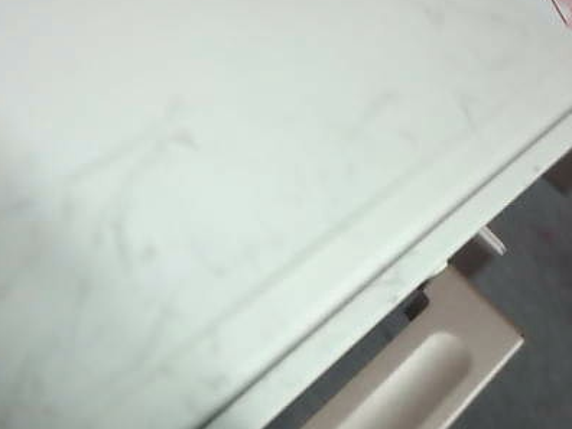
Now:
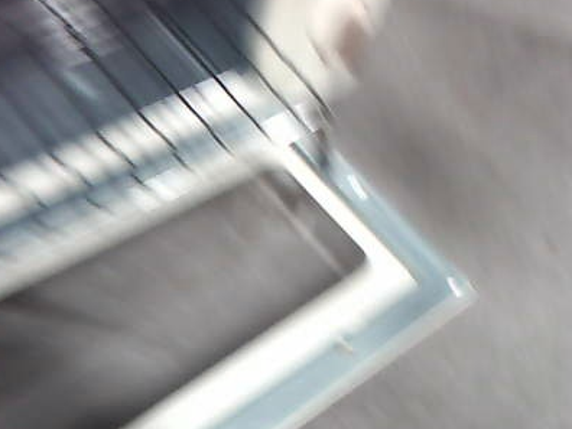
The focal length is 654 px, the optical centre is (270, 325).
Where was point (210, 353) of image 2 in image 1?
out of view
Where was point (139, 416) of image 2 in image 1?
out of view
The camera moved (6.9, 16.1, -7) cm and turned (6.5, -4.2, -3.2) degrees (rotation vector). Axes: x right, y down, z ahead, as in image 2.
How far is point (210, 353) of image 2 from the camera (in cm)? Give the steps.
Same point in image 1: out of view, so can't triangulate
Depth by eye ≈ 35.2 cm
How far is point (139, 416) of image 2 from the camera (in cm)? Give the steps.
Same point in image 1: out of view, so can't triangulate
Depth by eye ≈ 32.7 cm
